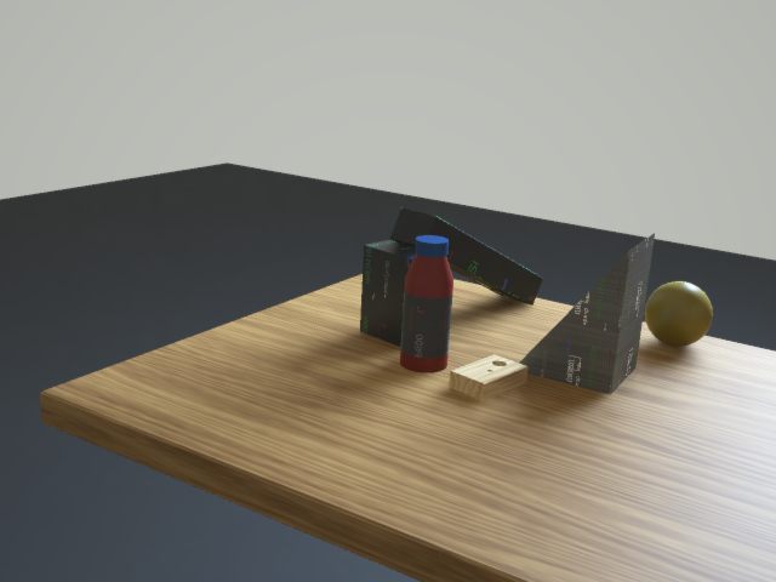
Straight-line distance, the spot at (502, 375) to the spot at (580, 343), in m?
approximately 0.078 m
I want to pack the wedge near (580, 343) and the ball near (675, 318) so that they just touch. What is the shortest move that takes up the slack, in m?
approximately 0.060 m
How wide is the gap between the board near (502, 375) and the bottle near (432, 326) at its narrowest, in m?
approximately 0.030 m
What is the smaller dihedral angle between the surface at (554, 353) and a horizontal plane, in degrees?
approximately 90°
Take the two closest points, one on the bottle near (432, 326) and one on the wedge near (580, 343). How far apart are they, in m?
approximately 0.061 m
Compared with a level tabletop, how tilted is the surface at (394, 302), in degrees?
approximately 90°
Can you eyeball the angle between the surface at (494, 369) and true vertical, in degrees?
approximately 85°
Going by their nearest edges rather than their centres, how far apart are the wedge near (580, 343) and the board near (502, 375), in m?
approximately 0.015 m
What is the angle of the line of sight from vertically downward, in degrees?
approximately 73°
